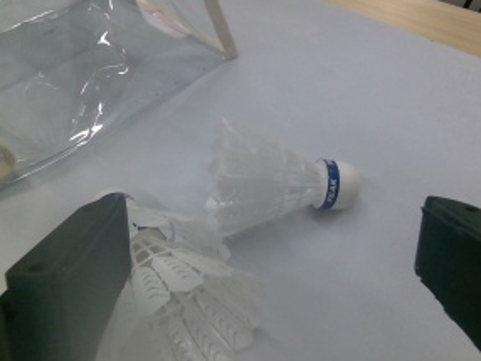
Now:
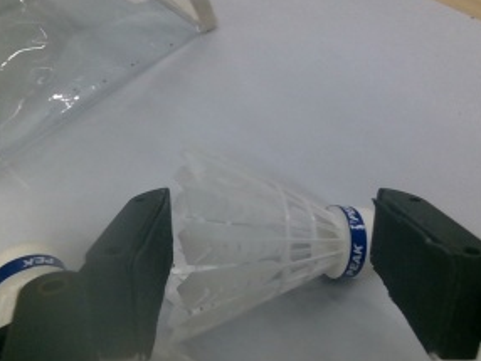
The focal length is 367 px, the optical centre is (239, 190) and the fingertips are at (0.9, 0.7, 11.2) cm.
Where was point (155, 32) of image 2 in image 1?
[192, 61]
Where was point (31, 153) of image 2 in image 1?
[108, 142]
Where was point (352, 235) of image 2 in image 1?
[329, 176]
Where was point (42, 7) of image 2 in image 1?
[111, 47]
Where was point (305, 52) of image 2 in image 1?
[304, 70]
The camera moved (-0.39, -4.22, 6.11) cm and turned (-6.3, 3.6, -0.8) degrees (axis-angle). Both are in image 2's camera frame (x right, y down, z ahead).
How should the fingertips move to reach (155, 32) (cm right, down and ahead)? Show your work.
In image 1: (192, 61)
Lens distortion: small
Without the rotation = (192, 61) rotated by (6.3, -3.6, 0.8) degrees = (168, 11)
Parallax in y = 11 - 32 = -21 px
Pixels from centre = 11 - 190 = -179 px
Depth = (focal length · move down - pixels from centre · move ahead) / parallax = (367 · (-4.22) - (-179) · 6.11) / (-21) = (-1548.74 - (-1093.69)) / (-21) = -455.05 / (-21) = 21.7 cm
Right of the camera = (x - centre x) · depth / focal length = (155 - 239) · 21.7 / 367 = -5.0 cm
Down from the camera = (y - centre y) · depth / focal length = (32 - 190) · 21.7 / 367 = -9.3 cm
Offset = (right, down, depth) - fingertips = (-5.0, -9.3, 21.7) - (0.9, 0.7, 11.2) = (-5.9, -10.0, 10.5) cm
Between the fingers? no
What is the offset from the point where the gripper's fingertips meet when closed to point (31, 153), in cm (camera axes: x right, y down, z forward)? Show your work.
In image 1: (108, 142)
Lens distortion: small
Without the rotation = (108, 142) rotated by (6.3, -3.6, 0.8) degrees = (79, 96)
Parallax in y = 96 - 153 = -57 px
Pixels from centre = 96 - 190 = -94 px
Depth = (focal length · move down - pixels from centre · move ahead) / parallax = (367 · (-4.22) - (-94) · 6.11) / (-57) = (-1548.74 - (-574.34)) / (-57) = -974.4 / (-57) = 17.1 cm
Right of the camera = (x - centre x) · depth / focal length = (31 - 239) · 17.1 / 367 = -9.7 cm
Down from the camera = (y - centre y) · depth / focal length = (153 - 190) · 17.1 / 367 = -1.7 cm
Offset = (right, down, depth) - fingertips = (-9.7, -1.7, 17.1) - (0.9, 0.7, 11.2) = (-10.6, -2.4, 5.9) cm
Between the fingers? no
